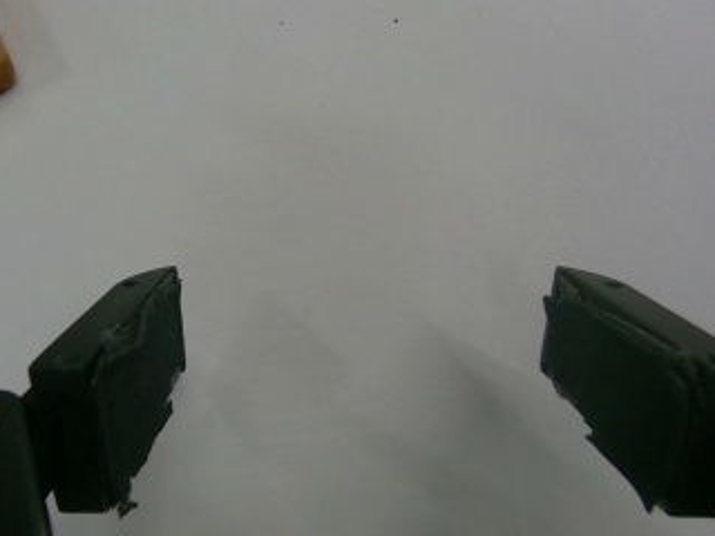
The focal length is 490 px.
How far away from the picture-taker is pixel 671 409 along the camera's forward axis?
67mm

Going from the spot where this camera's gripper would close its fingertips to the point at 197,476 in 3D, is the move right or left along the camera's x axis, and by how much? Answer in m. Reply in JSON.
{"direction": "left", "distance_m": 0.035}

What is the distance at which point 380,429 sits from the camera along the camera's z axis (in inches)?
4.49

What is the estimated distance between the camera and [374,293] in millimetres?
130

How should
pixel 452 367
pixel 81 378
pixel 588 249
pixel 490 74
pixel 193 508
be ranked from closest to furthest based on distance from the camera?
pixel 81 378
pixel 193 508
pixel 452 367
pixel 588 249
pixel 490 74

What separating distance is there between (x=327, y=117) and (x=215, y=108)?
36 mm

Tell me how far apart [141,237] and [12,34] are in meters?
0.096

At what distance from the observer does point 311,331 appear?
12.2 cm

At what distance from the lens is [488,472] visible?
11.4 centimetres

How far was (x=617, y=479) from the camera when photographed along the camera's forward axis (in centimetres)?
11.8

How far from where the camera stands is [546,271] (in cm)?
14.1

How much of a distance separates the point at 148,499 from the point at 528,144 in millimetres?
148

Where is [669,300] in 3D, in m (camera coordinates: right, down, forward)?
(0.088, 0.009, 0.143)

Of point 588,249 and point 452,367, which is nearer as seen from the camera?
point 452,367

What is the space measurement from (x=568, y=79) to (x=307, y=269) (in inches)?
4.85

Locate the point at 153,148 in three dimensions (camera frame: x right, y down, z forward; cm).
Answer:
(-6.1, -3.6, 14.1)

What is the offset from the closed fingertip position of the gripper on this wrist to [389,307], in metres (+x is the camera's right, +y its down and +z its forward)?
(0.008, 0.004, 0.016)

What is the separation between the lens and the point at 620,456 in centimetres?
7.7

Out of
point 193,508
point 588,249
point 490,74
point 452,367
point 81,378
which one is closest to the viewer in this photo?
point 81,378

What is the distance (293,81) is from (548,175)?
0.088m

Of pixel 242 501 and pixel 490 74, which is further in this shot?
pixel 490 74

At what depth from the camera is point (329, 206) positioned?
0.459 feet

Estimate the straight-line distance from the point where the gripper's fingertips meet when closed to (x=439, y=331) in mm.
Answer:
27

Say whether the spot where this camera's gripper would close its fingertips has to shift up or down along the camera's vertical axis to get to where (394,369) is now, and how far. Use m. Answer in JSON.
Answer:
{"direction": "down", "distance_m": 0.019}

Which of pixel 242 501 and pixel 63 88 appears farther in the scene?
pixel 63 88

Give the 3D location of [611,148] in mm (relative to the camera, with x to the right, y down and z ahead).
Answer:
(84, -40, 167)

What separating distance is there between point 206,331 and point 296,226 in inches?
1.50
